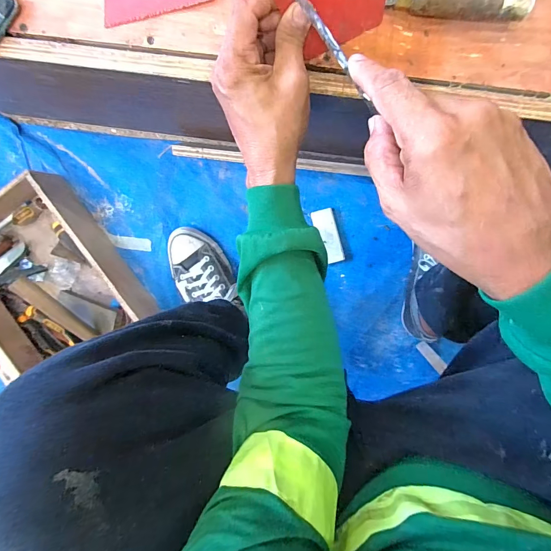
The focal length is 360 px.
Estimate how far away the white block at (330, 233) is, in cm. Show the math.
Opposite edges: (320, 209), (336, 263)
Real size ≈ 10.8 cm
Size in pixels = sqrt((336 - 320)^2 + (263 - 209)^2) = 56 px
Distance from the camera = focal length * real size / size in pixels = 360 * 10.8 / 56 = 69.4 cm
